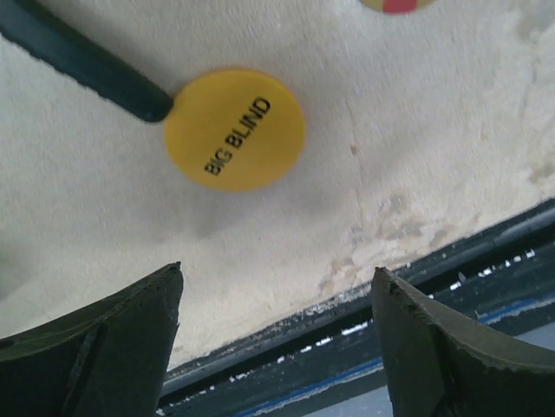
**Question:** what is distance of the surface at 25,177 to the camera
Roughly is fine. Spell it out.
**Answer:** thirteen centimetres

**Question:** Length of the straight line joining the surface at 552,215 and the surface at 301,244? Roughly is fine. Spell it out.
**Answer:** fourteen centimetres

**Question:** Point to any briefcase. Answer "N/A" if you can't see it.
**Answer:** N/A

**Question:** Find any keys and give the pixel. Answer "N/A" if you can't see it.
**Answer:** N/A

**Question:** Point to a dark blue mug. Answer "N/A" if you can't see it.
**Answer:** N/A

